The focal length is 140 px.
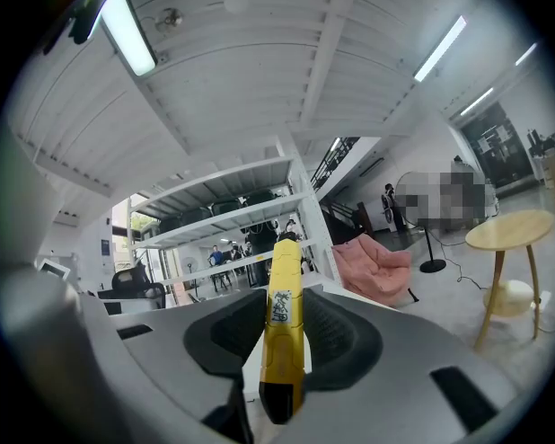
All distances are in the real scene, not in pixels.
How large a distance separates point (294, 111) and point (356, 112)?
132.5 cm

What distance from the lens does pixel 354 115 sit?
6.815ft

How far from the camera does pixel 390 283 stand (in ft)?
3.189

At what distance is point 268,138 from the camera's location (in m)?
2.015

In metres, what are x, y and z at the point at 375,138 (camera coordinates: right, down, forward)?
(2.488, -2.141, 2.685)

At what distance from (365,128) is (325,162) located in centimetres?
372.3

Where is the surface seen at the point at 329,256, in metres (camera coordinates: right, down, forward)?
(0.472, 0.318, 1.178)

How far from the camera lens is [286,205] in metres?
1.477

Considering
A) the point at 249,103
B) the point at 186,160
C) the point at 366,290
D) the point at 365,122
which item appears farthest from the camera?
the point at 365,122

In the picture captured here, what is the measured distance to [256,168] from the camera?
139.5 centimetres

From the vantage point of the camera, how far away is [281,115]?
6.269ft

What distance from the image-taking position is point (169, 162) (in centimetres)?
186.9

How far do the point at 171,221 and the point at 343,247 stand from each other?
2.064 metres

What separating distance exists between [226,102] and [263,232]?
1.887 m

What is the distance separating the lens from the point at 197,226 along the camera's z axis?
1165 mm

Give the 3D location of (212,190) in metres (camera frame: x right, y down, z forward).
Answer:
(-0.787, -0.374, 1.547)

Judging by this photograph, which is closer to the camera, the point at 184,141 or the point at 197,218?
the point at 197,218

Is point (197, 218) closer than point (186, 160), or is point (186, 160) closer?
point (197, 218)

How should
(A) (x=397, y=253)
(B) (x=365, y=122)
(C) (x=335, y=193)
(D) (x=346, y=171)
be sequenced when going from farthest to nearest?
(C) (x=335, y=193) → (D) (x=346, y=171) → (B) (x=365, y=122) → (A) (x=397, y=253)

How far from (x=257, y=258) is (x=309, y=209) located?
0.884 m

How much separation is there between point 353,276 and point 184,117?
283.5 centimetres

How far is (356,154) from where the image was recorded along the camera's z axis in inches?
140.20

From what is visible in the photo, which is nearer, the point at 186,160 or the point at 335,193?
the point at 186,160
